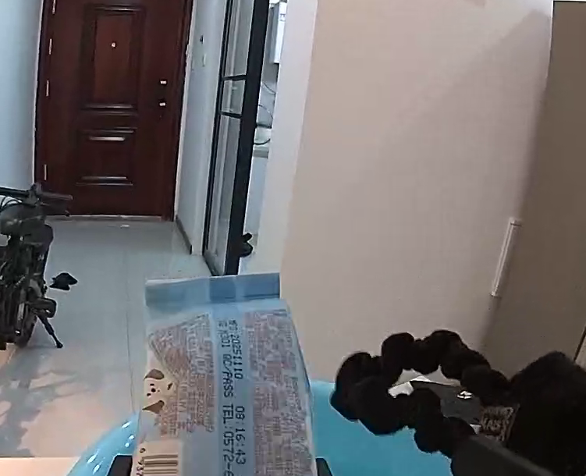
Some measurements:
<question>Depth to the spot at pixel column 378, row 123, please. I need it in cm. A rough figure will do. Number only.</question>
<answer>149</answer>
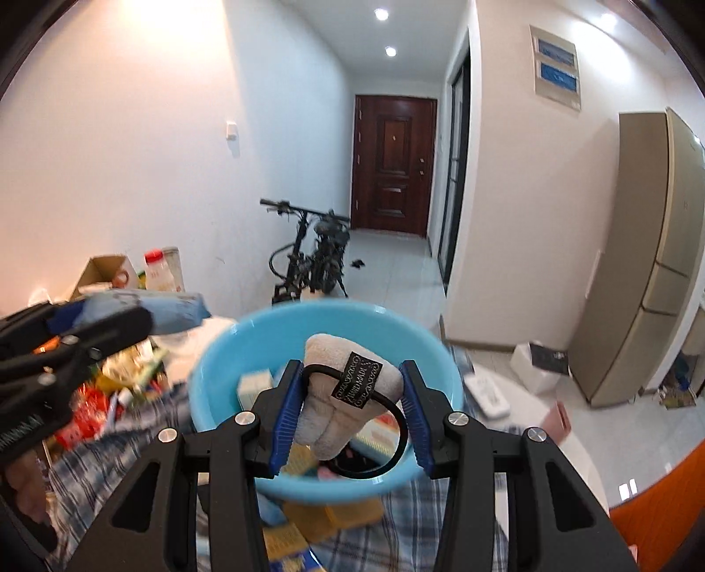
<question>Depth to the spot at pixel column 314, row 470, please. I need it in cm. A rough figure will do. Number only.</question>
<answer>26</answer>
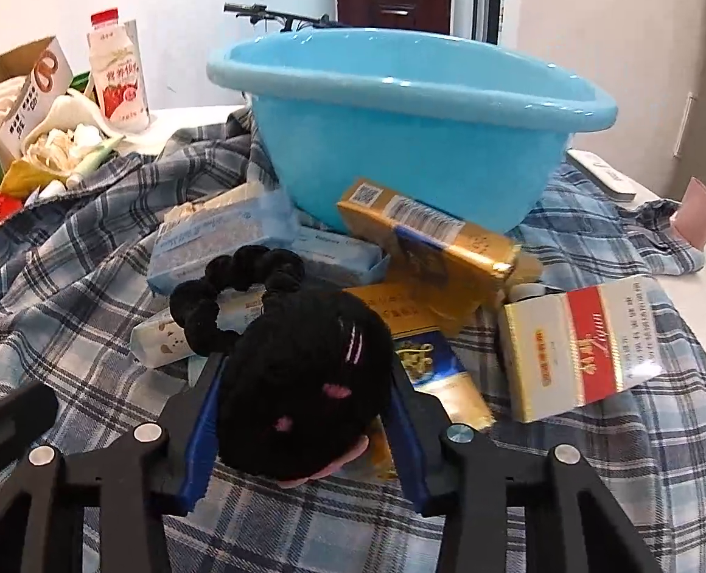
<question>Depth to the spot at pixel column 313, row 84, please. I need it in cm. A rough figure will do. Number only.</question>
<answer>14</answer>
